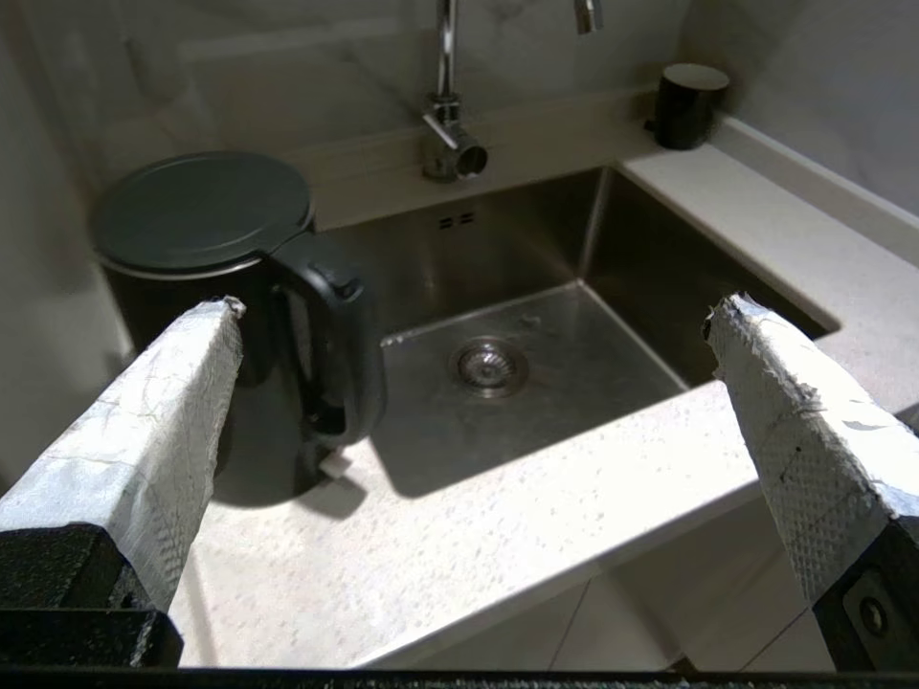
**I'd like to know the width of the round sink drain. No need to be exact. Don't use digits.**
one hundred eleven millimetres

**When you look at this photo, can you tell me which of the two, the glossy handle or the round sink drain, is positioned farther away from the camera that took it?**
the round sink drain

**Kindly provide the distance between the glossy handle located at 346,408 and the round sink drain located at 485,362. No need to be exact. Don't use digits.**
five hundred forty-three millimetres

